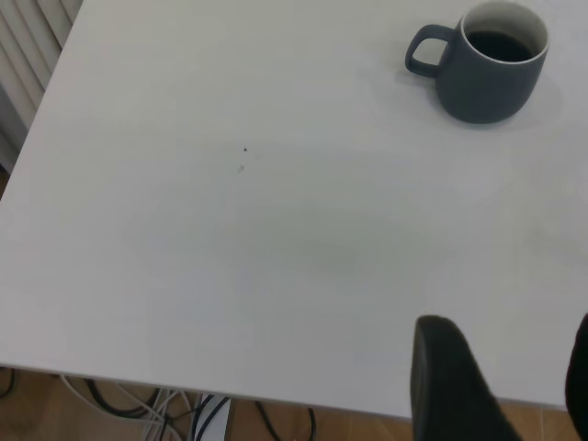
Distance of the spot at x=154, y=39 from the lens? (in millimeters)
~628 millimeters
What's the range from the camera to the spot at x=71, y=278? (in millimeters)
~507 millimeters
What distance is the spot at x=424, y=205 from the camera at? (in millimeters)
~534 millimeters
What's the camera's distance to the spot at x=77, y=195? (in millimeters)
~544 millimeters
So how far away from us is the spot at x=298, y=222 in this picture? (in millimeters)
~528 millimeters
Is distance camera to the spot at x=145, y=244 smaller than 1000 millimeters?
yes
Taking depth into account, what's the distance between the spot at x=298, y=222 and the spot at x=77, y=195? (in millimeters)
~214 millimeters
